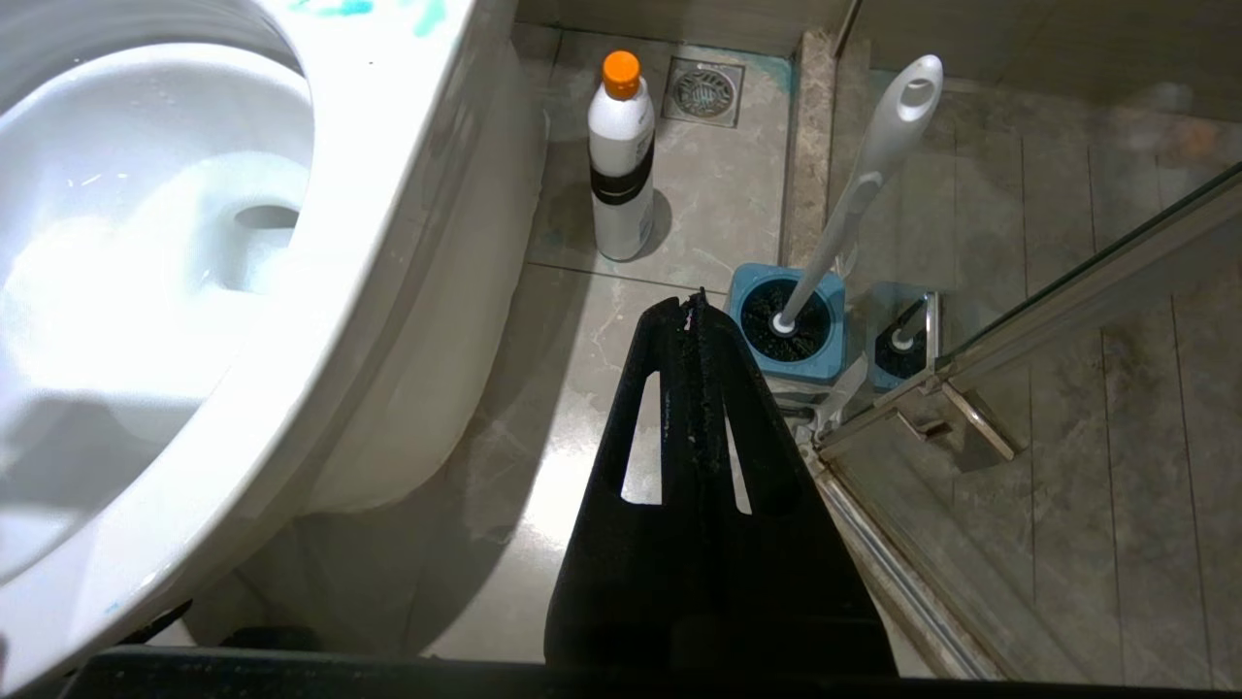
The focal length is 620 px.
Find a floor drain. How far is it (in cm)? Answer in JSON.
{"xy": [703, 91], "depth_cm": 84.2}
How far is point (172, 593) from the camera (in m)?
0.28
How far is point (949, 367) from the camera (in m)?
0.35
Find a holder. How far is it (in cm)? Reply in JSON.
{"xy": [787, 324], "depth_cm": 56.2}
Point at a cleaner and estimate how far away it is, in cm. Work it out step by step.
Location: (621, 160)
Edges: (589, 155), (653, 155)
Span in the image = 653 - 589 = 64 px
Physical span ≈ 6.2 cm
Distance = focal length × physical span / span in the image = 620 × 6.2 / 64 = 60.1 cm
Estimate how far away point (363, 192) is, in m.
0.32
